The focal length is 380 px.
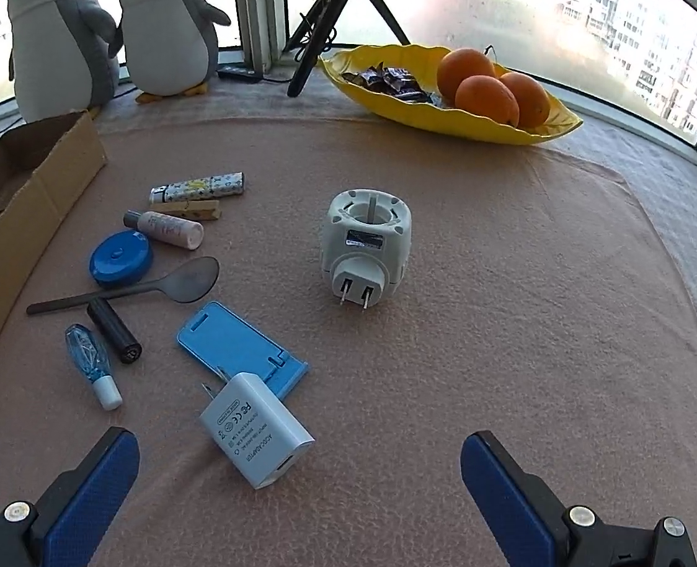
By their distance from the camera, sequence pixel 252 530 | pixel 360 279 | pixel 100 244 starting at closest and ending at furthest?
pixel 252 530 < pixel 360 279 < pixel 100 244

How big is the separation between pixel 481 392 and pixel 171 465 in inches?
6.97

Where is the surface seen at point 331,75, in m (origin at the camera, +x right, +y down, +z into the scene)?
(-0.011, -0.215, 0.354)

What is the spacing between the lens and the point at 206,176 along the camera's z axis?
0.313 m

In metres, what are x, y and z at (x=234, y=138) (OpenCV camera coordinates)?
(-0.109, -0.147, 0.353)

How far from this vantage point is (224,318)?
0.220 metres

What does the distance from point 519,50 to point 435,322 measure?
0.511 m

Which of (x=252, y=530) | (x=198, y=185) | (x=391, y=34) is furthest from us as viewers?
(x=391, y=34)

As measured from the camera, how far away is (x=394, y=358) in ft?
0.713

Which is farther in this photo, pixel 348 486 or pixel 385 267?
pixel 385 267

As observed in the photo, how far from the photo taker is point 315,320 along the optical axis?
229 millimetres

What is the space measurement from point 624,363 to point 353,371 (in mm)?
204

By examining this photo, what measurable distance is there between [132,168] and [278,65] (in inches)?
11.05

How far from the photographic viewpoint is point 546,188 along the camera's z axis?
1.116ft

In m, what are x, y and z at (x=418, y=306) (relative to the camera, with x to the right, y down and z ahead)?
(0.044, 0.014, 0.241)

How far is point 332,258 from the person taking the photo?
0.219 meters

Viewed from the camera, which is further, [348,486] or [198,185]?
[198,185]

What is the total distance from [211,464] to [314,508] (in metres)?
0.057

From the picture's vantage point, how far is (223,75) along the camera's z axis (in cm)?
46.3

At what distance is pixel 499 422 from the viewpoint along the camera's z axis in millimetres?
196

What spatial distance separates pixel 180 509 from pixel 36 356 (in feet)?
0.502

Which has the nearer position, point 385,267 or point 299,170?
point 385,267

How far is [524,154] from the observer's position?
0.375m
